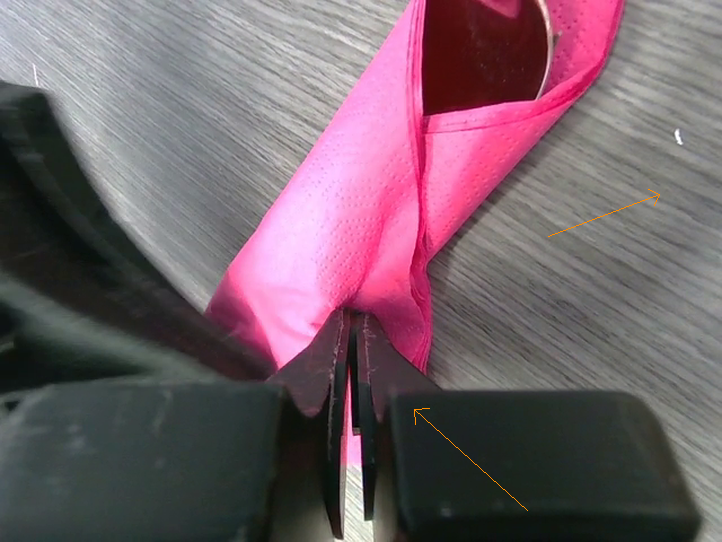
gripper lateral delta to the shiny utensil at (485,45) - 3.2 cm to the right
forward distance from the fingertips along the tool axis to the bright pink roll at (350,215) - 0.8 cm
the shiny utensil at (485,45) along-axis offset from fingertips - 2.7 cm
